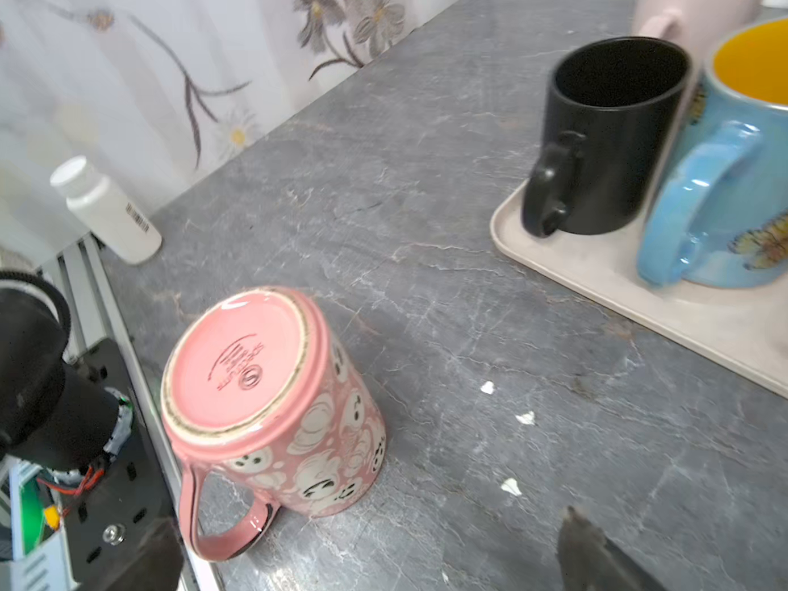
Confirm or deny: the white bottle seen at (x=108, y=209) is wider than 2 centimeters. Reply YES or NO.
YES
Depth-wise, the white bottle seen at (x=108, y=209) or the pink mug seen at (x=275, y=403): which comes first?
the pink mug
